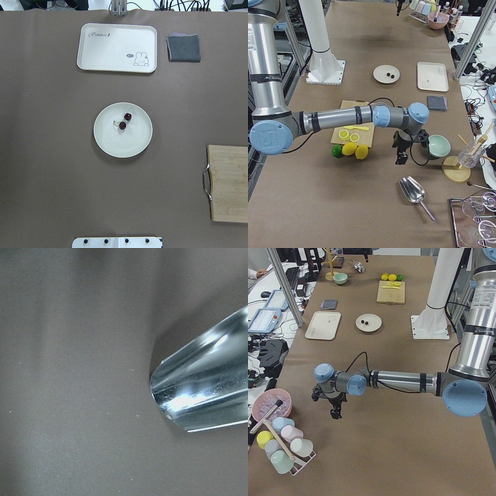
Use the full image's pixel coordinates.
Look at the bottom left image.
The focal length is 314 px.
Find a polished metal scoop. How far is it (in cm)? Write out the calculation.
Pixel: (233, 369)
Endpoints: (222, 320), (241, 422)
Size in pixels = sqrt((241 - 222)**2 + (422 - 320)**2) = 104 px
True size ~ 9.3 cm
Distance from the camera = focal length * true size / size in pixels = 314 * 9.3 / 104 = 28.1 cm
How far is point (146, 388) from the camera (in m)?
0.29
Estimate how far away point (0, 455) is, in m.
0.29
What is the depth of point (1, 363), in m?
0.27
